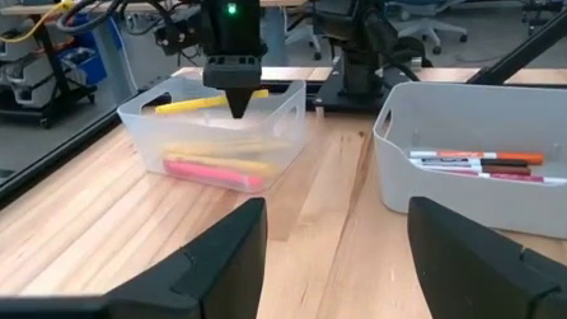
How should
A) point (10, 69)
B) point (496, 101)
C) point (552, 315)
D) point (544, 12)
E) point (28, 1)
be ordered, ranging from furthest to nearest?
point (544, 12) → point (10, 69) → point (28, 1) → point (496, 101) → point (552, 315)

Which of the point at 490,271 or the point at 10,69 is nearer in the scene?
the point at 490,271

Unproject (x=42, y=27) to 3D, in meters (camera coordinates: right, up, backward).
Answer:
(-1.513, 0.833, -2.621)

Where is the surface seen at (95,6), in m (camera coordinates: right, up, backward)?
(-0.947, 0.773, -2.098)

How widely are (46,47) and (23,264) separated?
9.036 ft

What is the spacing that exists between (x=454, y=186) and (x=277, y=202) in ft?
0.57

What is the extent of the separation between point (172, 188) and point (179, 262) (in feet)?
1.37

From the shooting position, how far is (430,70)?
66.6cm

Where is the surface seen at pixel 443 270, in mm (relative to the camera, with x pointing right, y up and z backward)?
(34, -23, -85)

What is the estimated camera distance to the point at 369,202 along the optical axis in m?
0.41

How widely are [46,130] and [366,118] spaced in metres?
2.73

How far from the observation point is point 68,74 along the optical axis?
2.89m

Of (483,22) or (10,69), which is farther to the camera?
(483,22)

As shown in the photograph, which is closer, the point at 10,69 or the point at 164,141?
the point at 164,141

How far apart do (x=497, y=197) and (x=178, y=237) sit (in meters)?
0.29

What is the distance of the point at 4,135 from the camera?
2.75 metres

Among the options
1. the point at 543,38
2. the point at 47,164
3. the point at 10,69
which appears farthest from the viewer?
the point at 10,69

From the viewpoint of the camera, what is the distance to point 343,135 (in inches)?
20.79

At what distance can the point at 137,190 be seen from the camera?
0.48 metres

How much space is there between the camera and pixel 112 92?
2917 millimetres

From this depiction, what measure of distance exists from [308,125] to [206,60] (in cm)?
21.3

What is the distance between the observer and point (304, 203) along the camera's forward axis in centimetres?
42.0

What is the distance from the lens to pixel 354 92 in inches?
22.69
